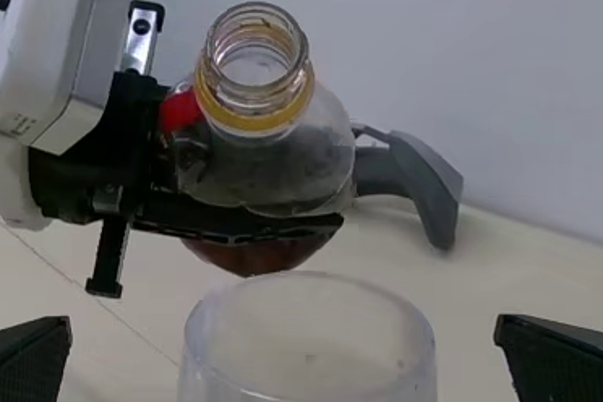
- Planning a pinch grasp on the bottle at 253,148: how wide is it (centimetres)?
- ~5.2 cm
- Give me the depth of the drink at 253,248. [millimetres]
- ~223 mm
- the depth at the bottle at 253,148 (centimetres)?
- ~17.2 cm
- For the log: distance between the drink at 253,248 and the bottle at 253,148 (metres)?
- ~0.057 m
